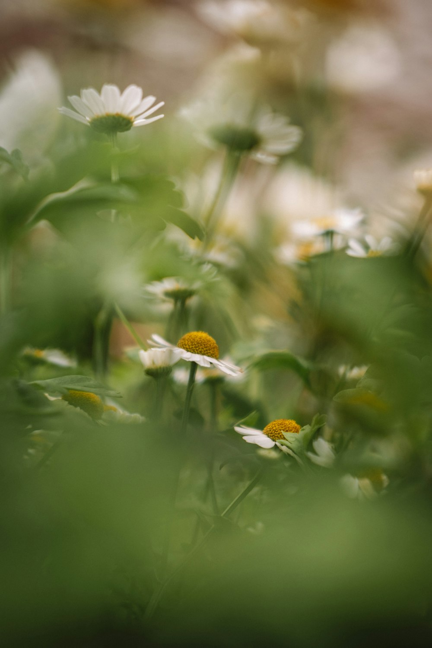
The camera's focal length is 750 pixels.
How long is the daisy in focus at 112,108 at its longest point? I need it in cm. Best guess, 2.4cm.
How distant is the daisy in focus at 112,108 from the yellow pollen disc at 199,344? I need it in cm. approx 6.0cm
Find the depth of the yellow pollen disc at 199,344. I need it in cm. I'd say 17.5cm.
